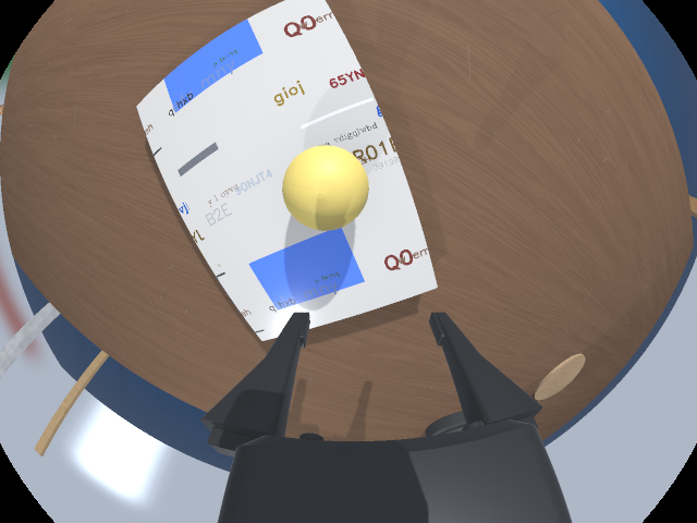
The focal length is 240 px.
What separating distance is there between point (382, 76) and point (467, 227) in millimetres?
112

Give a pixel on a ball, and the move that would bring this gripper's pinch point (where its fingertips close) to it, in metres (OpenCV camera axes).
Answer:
[325, 187], offset (-0.019, -0.053, -0.015)

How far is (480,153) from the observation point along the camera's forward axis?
0.132 meters

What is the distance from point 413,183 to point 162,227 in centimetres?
19.1

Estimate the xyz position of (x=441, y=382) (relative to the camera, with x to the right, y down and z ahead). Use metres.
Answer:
(0.101, 0.132, 0.230)

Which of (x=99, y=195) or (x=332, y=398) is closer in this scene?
(x=99, y=195)

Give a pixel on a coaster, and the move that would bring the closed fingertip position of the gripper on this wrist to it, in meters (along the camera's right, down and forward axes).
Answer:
[559, 377], offset (0.311, 0.152, 0.139)

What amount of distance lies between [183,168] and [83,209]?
18.0 cm

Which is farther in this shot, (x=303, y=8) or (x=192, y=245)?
(x=192, y=245)

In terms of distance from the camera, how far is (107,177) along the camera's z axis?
0.133 m

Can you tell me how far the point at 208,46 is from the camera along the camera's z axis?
0.087m

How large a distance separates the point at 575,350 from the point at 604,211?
0.678 ft

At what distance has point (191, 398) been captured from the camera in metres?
0.269

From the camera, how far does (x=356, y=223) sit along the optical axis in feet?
0.450

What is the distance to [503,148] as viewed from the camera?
129 millimetres

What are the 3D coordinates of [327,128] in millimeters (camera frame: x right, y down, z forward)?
(-11, -69, 114)

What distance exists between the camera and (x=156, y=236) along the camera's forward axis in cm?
15.9

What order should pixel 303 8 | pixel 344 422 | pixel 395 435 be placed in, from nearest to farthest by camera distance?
pixel 303 8
pixel 344 422
pixel 395 435

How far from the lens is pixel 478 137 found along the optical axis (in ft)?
0.417

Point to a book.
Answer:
(244, 155)
